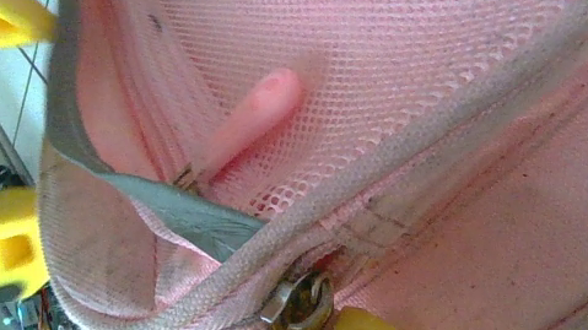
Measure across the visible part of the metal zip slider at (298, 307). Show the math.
Actual size ≈ 1.2 cm
Edges: (262, 320), (333, 295)
Apparent size = √((333 − 262)² + (320 − 295)²) = 75 px
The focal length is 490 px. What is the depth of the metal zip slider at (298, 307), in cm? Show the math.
Depth = focal length × actual size / apparent size = 490 × 1.2 / 75 = 7.8 cm
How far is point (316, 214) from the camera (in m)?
0.072
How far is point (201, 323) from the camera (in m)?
0.077
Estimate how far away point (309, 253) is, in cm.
7.6
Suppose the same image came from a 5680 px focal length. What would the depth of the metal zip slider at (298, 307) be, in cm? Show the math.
Depth = focal length × actual size / apparent size = 5680 × 1.2 / 75 = 90.9 cm
